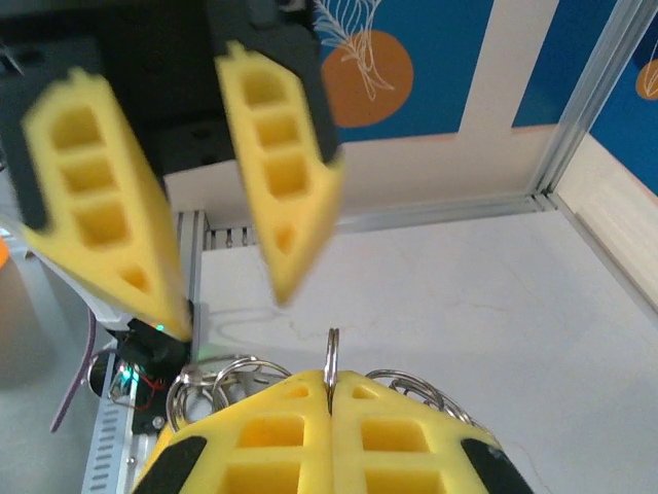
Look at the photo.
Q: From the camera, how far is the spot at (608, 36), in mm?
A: The spot at (608, 36) sits about 656 millimeters away.
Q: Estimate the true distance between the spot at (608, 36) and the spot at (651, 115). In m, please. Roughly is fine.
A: It's about 0.15 meters.
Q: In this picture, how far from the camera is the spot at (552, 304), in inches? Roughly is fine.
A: Close to 26 inches.
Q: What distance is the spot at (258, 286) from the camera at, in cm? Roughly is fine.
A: Roughly 67 centimeters from the viewpoint.
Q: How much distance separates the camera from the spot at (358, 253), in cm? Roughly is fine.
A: Roughly 72 centimeters from the viewpoint.
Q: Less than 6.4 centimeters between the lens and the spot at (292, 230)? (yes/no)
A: no
